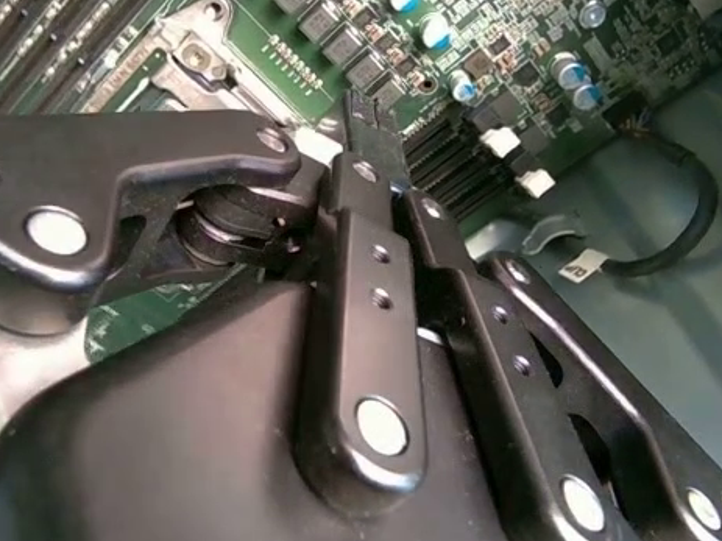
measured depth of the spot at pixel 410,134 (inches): 8.3
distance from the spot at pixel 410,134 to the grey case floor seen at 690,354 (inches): 4.2
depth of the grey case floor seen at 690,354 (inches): 6.2
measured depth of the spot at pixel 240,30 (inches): 7.3
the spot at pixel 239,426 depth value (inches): 2.6
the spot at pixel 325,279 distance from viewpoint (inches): 3.6
